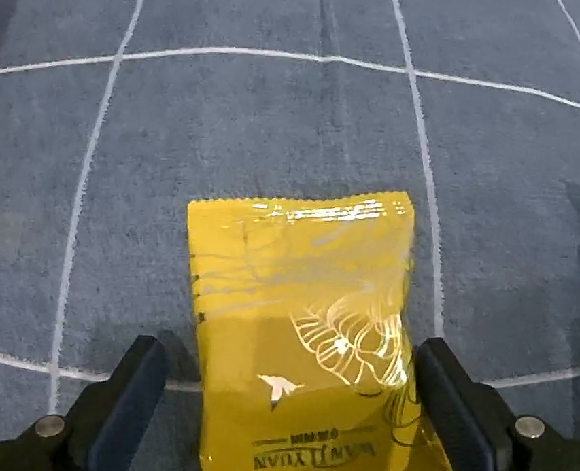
What's the camera-distance offset of pixel (241, 205) beyond the yellow snack packet @ (313, 349)? Answer in mm.
Answer:
With the yellow snack packet @ (313, 349) set to zero depth, pixel (241, 205) sits at 28 mm.
From the camera, how far is pixel (268, 346)? Answer in mm.
Answer:
Relative to the camera, pixel (268, 346) sits at a depth of 109 mm.
Compute the depth of pixel (88, 71) in camera coordinates. Answer in mm.
Answer:
The distance between the lens and pixel (88, 71) is 155 mm.
Is pixel (226, 355) or pixel (183, 56) the nearer one?
Answer:
Of pixel (226, 355) and pixel (183, 56), nearest the camera position is pixel (226, 355).
